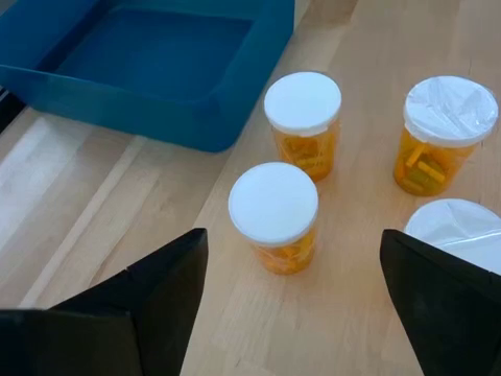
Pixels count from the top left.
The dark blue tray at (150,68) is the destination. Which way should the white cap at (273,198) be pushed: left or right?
left
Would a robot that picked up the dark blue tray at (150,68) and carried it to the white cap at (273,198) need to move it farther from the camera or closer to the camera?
closer
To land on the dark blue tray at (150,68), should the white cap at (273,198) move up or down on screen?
up
